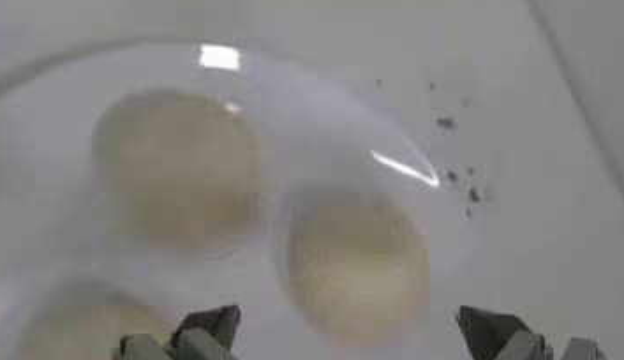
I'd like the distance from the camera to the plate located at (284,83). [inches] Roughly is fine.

approximately 14 inches

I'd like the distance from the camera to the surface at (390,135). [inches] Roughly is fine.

approximately 14 inches

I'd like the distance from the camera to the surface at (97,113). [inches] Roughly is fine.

approximately 12 inches

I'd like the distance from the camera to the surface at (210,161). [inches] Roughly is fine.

approximately 13 inches

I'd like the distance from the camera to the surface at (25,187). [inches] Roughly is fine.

approximately 11 inches

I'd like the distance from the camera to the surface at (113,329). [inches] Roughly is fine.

approximately 11 inches

